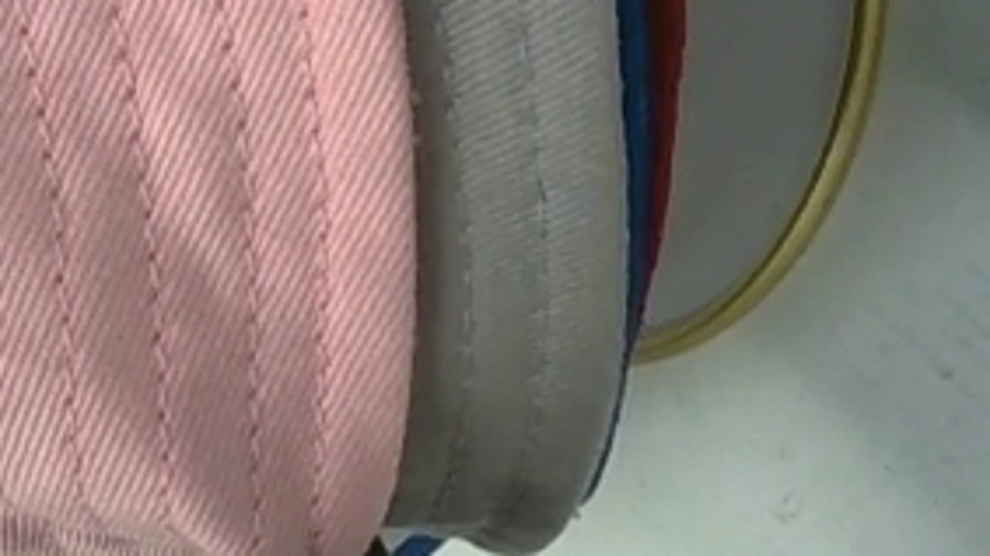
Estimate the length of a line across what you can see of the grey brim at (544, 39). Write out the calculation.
Physical size ~ 1.7 cm
Edge pixels: (411, 48), (620, 35)
Apparent size = sqrt((620 - 411)**2 + (48 - 35)**2) = 209 px
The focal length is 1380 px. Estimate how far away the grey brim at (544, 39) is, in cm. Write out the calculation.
Depth = focal length * physical size / apparent size = 1380 * 1.7 / 209 = 11.2 cm
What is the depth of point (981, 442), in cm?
19.6
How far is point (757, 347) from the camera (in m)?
0.230
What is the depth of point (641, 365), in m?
0.252
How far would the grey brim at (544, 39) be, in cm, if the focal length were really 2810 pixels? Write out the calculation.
Depth = focal length * physical size / apparent size = 2810 * 1.7 / 209 = 22.9 cm
